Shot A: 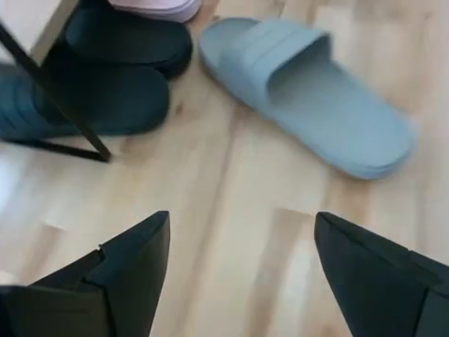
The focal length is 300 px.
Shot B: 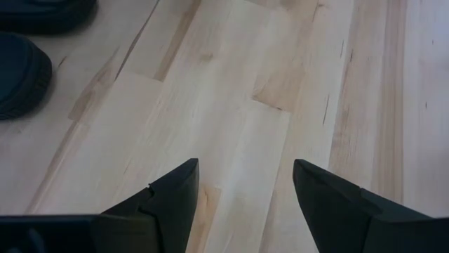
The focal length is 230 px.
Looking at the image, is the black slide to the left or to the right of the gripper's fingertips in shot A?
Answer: Left.
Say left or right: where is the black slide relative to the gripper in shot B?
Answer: Left.
